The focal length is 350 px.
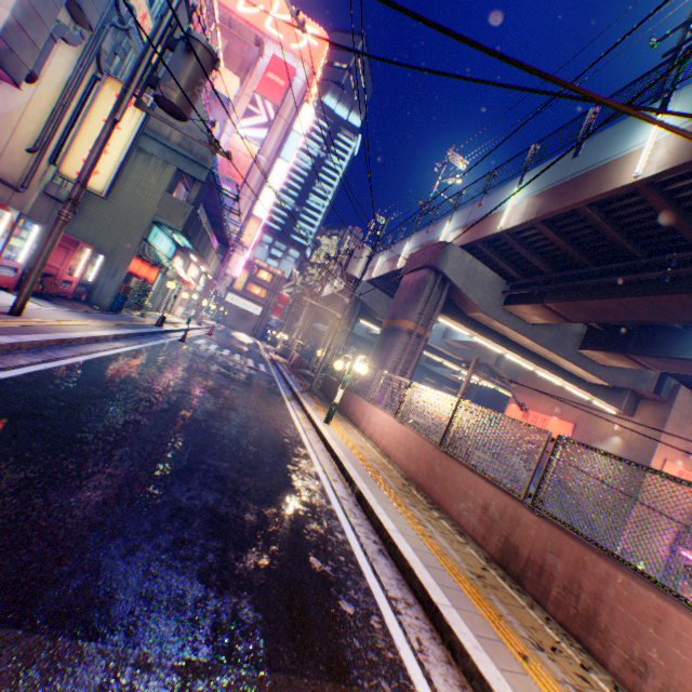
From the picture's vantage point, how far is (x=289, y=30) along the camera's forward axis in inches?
1387

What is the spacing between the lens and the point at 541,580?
470 cm

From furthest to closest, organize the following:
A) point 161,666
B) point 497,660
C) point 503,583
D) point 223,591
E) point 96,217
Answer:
point 96,217 > point 503,583 > point 497,660 > point 223,591 > point 161,666

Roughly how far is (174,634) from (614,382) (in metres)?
23.9

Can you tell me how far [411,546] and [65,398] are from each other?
5374 millimetres

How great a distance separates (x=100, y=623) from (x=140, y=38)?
51.9 ft

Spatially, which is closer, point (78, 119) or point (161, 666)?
point (161, 666)

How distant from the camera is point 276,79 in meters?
34.4

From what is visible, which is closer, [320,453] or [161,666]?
[161,666]

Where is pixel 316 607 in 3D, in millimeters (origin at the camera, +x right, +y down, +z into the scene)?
(-269, 2363, 3131)

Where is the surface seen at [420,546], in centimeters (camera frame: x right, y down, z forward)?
(104, 282, 486)

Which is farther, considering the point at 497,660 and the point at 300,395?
the point at 300,395

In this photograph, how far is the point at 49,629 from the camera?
2008 mm

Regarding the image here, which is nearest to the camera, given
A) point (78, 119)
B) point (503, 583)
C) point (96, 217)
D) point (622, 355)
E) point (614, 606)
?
point (614, 606)

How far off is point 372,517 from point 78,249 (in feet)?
41.9

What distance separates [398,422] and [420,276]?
9.49 metres

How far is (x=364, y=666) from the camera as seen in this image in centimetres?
273

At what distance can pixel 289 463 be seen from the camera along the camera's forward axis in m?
6.50

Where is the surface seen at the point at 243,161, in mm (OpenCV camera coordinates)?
(-10078, -18182, 34125)

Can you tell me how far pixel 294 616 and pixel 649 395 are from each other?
26.4m

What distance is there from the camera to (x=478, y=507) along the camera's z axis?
615cm

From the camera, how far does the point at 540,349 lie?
18.8 m

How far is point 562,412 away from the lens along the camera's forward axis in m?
26.6
